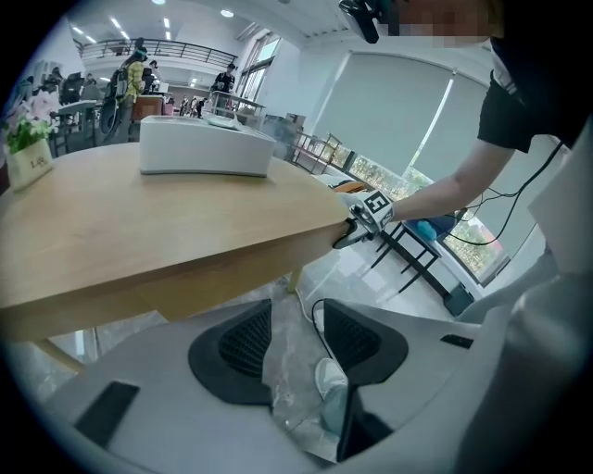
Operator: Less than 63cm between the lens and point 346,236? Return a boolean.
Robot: true
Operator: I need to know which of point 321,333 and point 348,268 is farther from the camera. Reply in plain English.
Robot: I'd go with point 348,268.
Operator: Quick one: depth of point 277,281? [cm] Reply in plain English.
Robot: I'd say 67.3cm.
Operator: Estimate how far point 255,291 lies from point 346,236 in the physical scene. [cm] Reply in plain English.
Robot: ~46.1cm
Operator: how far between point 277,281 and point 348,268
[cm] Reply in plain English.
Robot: Approximately 57.0cm.
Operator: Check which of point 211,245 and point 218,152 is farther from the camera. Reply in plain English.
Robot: Point 218,152, by depth.
